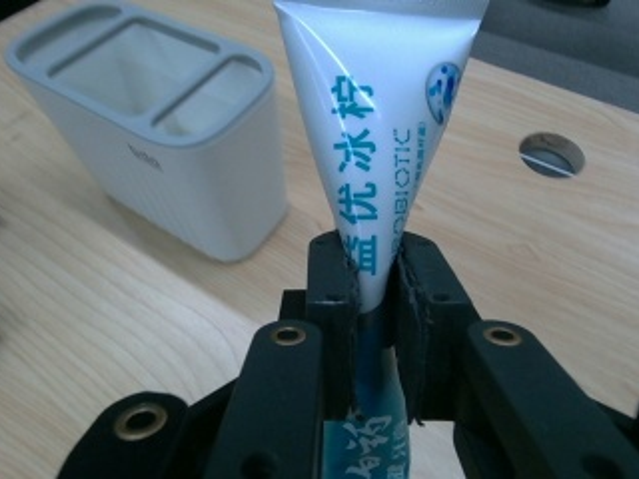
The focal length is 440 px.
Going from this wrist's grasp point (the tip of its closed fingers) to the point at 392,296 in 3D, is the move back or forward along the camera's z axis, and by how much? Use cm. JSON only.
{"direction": "back", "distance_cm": 1.9}

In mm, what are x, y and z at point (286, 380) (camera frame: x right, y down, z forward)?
(-5, 20, 60)

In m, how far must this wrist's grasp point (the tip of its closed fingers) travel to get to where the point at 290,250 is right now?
0.186

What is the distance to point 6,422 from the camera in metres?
0.243

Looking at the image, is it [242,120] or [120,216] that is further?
[120,216]

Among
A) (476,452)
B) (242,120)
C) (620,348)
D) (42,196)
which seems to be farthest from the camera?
(42,196)

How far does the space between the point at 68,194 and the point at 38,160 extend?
0.051m

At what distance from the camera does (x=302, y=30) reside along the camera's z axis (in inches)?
2.78

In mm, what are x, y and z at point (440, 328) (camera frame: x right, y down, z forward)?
(21, 15, 75)

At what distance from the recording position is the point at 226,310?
0.274 meters

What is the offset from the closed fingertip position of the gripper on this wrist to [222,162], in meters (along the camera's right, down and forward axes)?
(-0.059, -0.044, 0.102)

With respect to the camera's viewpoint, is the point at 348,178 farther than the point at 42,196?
No

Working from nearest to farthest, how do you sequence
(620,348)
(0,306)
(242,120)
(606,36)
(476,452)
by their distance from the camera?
(476,452) < (242,120) < (620,348) < (0,306) < (606,36)

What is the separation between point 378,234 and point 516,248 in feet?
0.782

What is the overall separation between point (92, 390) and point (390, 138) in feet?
0.820

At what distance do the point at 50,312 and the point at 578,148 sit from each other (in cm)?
40.2

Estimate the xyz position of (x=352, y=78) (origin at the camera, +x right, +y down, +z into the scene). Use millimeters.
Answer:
(6, -27, 72)

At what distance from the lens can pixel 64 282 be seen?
0.291 metres

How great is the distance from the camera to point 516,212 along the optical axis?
0.306 metres

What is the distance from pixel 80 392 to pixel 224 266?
0.109 meters

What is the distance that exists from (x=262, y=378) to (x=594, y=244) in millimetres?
301

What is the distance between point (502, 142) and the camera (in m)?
0.345

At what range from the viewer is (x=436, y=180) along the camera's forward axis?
326 mm

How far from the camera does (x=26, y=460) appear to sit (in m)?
0.231

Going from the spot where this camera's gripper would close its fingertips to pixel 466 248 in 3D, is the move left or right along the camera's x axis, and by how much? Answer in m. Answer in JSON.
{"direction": "right", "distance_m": 0.088}

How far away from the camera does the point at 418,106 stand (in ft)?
0.242

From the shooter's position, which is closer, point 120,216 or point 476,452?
point 476,452
